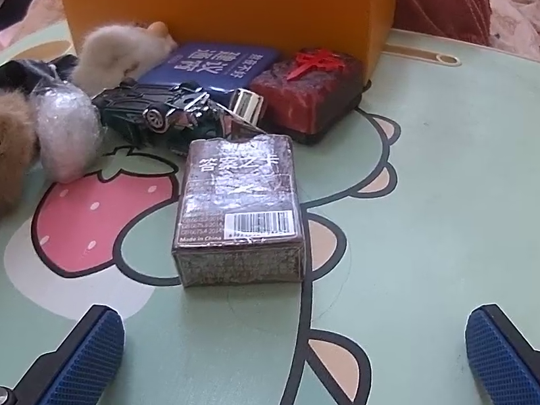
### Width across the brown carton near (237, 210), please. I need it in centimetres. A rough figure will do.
4 centimetres

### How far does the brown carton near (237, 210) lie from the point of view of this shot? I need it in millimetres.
That's 126 millimetres.

